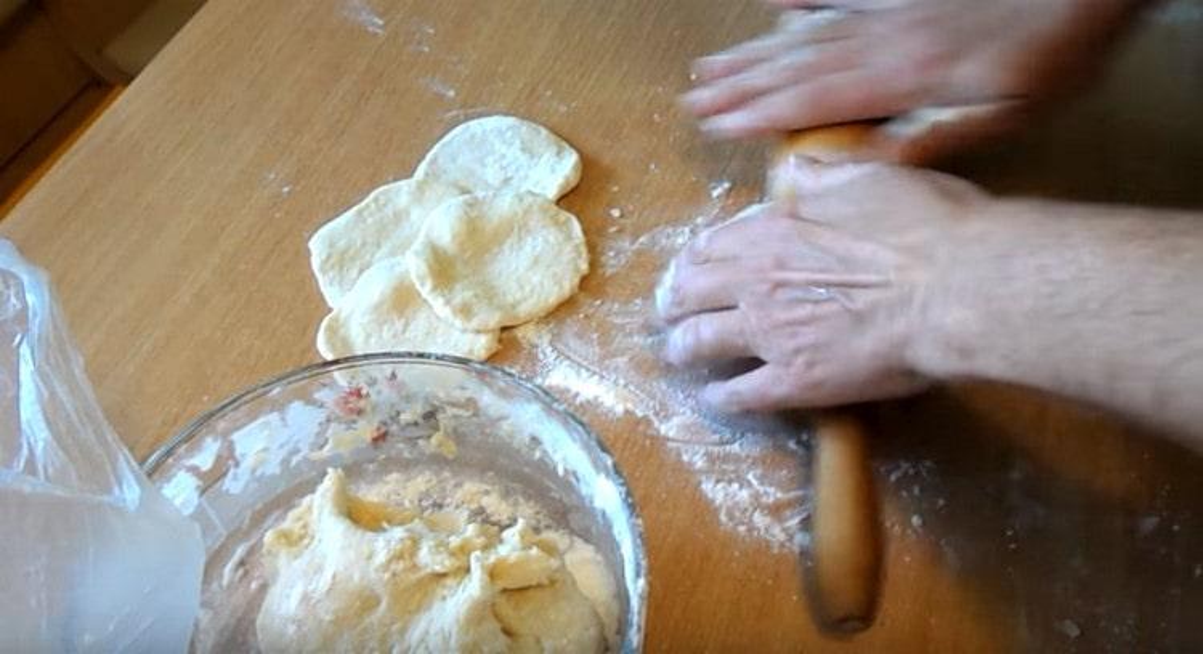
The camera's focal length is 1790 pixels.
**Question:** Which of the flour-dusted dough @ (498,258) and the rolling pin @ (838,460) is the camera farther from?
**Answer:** flour-dusted dough

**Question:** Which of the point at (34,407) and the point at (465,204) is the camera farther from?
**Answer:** point at (465,204)

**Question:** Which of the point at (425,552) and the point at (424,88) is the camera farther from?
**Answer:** point at (424,88)

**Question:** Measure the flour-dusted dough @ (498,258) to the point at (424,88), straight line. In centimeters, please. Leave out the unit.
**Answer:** 16.0

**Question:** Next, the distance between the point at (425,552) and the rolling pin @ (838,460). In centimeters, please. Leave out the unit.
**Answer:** 22.6

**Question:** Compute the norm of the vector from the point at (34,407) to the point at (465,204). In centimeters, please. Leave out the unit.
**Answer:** 32.6

